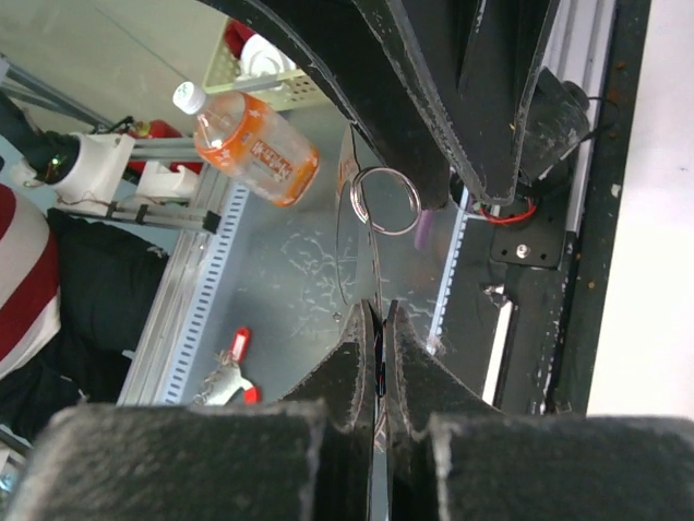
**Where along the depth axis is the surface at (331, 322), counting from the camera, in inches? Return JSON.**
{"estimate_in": 22.4}

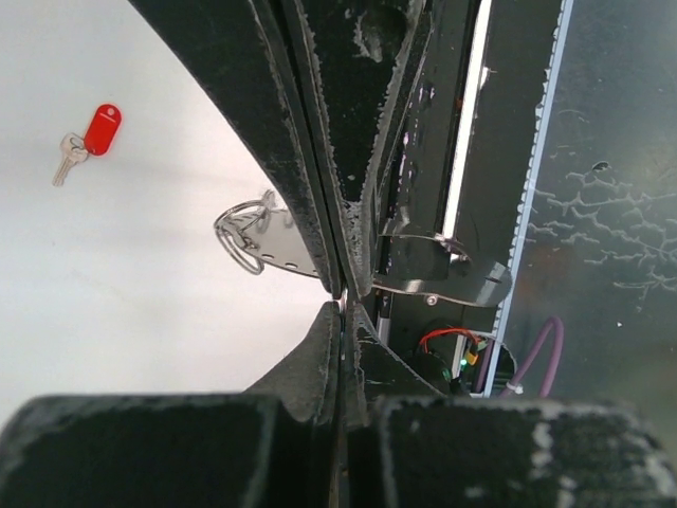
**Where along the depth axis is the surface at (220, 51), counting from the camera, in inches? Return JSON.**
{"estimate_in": 2.9}

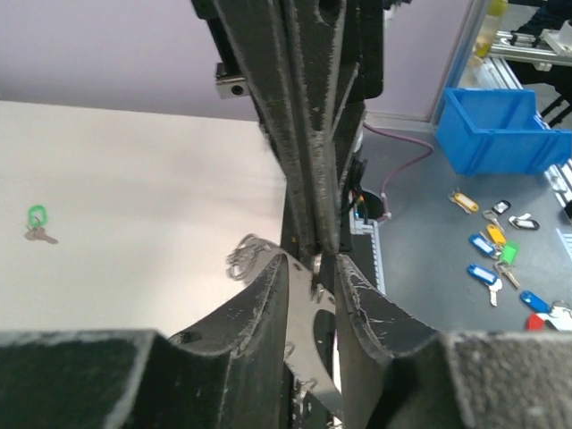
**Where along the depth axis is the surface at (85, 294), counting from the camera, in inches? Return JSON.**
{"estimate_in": 21.9}

